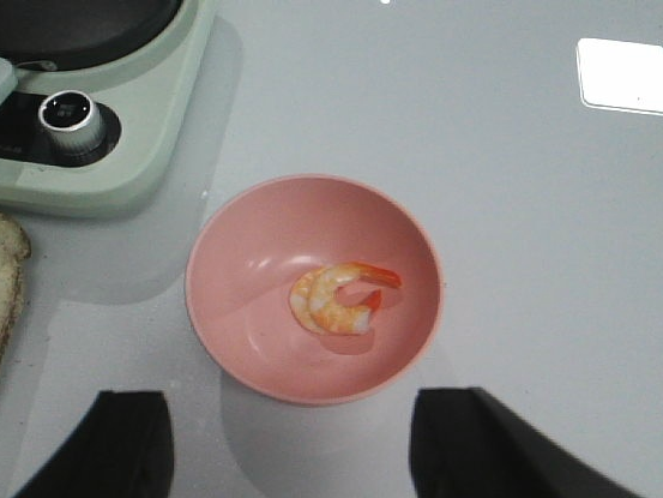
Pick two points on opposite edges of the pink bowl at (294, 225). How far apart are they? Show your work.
Real size ≈ 13.3 cm
Edge pixels: (186, 289), (441, 289)
Size in pixels = 441 − 186 = 255 px
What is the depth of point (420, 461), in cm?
10.6
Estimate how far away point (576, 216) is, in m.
0.395
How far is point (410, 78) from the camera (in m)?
0.454
